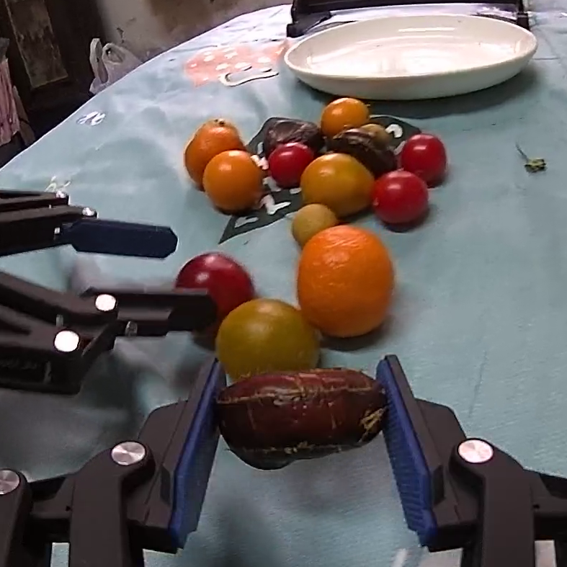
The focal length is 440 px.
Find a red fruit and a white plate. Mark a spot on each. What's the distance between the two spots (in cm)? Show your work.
Red fruit: at (423, 155), depth ≈ 24.8 cm
White plate: at (416, 57), depth ≈ 42.6 cm
Offset in the image plane ≈ 16.0 cm
Depth offset = 42.6 - 24.8 = 17.8 cm
Distance = √(offset in the image plane² + depth offset²) = √(16.0² + 17.8²) = 23.9 cm
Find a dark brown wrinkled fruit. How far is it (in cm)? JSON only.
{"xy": [275, 418], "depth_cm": 9.6}
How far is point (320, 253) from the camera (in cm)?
17.2
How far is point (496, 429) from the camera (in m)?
0.133
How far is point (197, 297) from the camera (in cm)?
16.7
